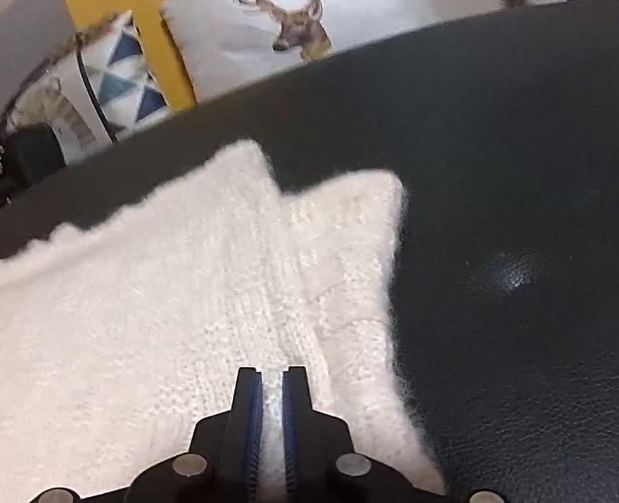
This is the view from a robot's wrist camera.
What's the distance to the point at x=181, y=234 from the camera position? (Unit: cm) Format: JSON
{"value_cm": 19.0}
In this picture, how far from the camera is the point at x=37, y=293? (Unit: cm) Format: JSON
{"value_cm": 18.5}
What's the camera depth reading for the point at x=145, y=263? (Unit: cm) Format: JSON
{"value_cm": 17.9}
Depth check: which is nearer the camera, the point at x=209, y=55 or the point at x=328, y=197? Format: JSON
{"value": "point at x=328, y=197"}
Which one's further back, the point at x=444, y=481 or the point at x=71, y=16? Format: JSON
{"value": "point at x=71, y=16"}
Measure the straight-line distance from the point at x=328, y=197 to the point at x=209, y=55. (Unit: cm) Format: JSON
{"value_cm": 69.3}
